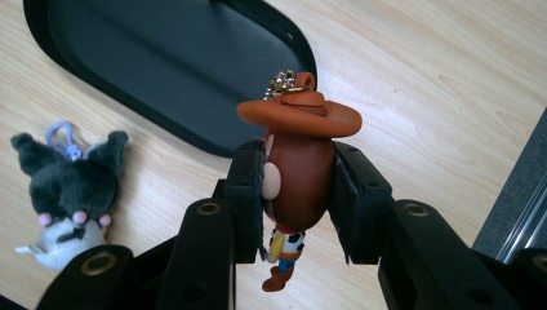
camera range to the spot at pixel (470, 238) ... 0.301 metres
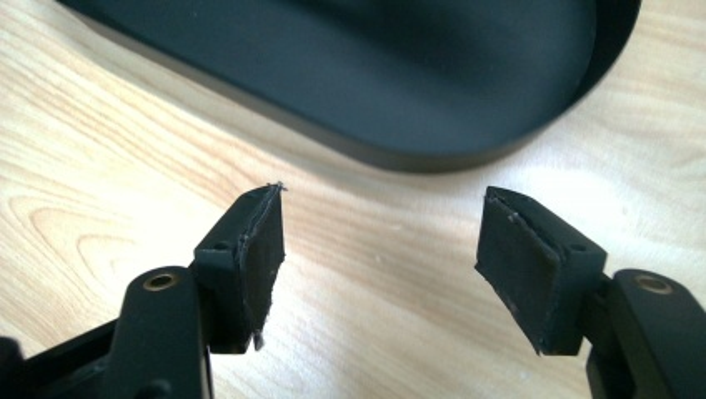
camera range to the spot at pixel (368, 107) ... 0.163 metres
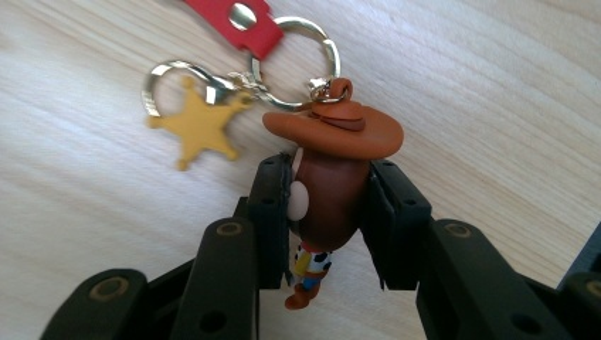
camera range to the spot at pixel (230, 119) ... 0.106 metres
